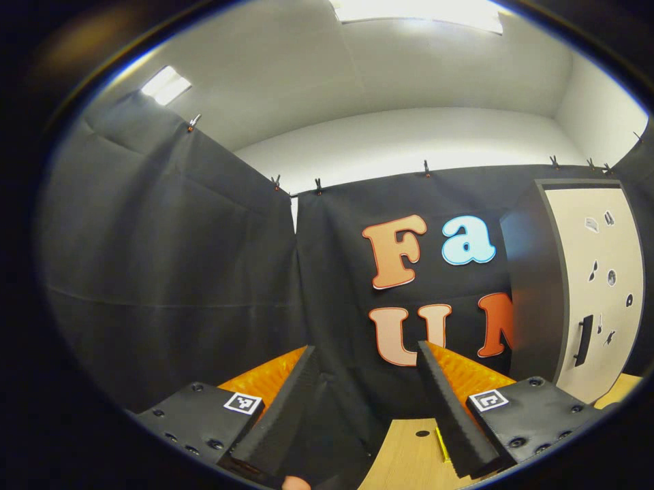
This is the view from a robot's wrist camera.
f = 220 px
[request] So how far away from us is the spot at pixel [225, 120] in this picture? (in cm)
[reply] 179.8 centimeters
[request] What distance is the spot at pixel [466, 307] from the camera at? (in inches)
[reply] 27.2 inches
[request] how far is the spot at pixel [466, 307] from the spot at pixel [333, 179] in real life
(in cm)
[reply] 98.6 centimeters
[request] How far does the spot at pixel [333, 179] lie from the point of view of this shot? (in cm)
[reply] 117.0 centimeters
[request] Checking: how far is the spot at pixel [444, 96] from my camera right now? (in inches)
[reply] 56.4 inches
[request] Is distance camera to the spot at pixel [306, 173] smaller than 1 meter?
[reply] no
